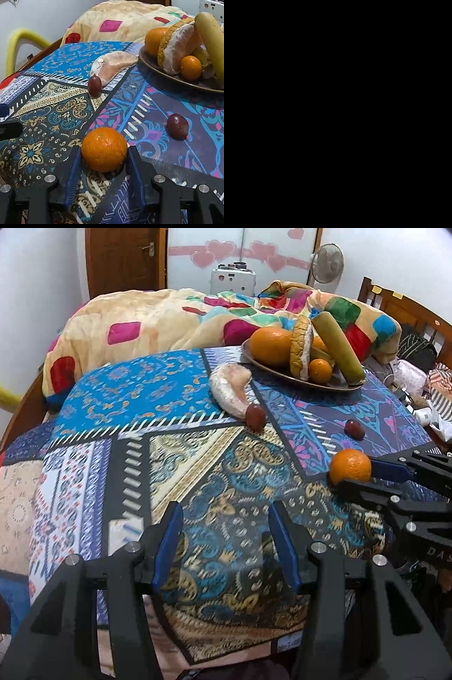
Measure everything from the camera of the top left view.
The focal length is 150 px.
Let's figure out how wide the loose orange located at (104, 148) is. Use centimeters. Roughly is fine. 3
